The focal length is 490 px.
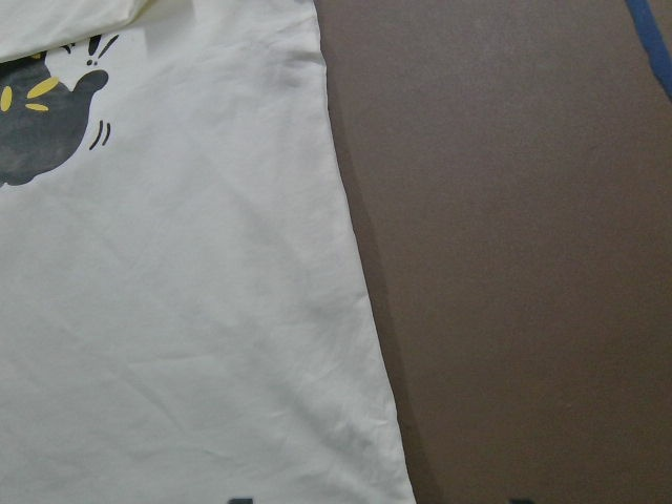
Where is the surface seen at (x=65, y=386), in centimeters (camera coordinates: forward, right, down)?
(29.1, -16.3, 8.2)

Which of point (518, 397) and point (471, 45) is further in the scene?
point (471, 45)

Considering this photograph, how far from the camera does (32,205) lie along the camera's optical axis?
0.327 metres

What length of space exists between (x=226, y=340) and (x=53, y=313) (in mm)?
121

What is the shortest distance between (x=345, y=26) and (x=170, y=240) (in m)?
0.170

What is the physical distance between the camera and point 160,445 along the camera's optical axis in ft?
0.879

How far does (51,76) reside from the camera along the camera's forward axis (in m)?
0.350

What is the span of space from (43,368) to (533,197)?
0.987 ft

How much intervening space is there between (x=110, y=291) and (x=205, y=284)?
6.4 cm

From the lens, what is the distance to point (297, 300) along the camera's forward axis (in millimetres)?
265

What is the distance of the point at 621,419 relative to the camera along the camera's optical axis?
0.215 meters

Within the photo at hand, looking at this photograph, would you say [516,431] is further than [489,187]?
No

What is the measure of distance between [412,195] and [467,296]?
0.062m

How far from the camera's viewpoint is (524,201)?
0.246 metres

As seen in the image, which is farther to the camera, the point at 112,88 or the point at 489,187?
the point at 112,88

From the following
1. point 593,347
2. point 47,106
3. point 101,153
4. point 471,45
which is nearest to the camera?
point 593,347

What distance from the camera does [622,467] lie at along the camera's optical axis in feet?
0.691

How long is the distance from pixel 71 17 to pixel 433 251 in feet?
1.021

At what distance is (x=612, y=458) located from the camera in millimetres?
212

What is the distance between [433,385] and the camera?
0.783ft

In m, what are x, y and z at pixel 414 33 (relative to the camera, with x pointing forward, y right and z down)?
(0.284, 0.045, -0.127)

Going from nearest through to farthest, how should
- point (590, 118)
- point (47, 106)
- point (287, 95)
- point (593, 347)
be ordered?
point (593, 347) < point (590, 118) < point (287, 95) < point (47, 106)

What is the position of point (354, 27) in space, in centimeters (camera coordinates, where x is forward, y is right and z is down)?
(29.6, 1.0, -13.6)
